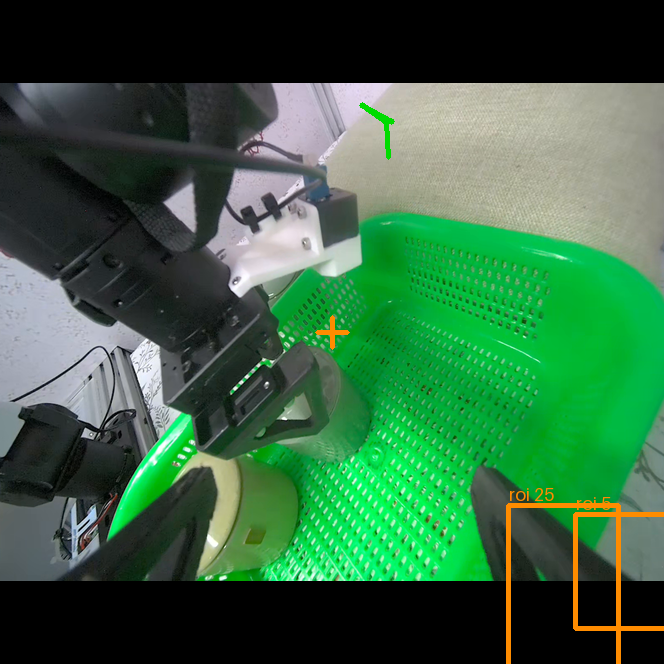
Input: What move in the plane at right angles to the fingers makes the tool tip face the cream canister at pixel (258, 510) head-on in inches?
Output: Move 2.7 inches to the left and 5.2 inches down to align with the cream canister at pixel (258, 510).
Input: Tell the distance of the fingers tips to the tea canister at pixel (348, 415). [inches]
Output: roughly 5.7 inches
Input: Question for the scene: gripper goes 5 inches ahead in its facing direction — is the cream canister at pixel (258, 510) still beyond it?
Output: no
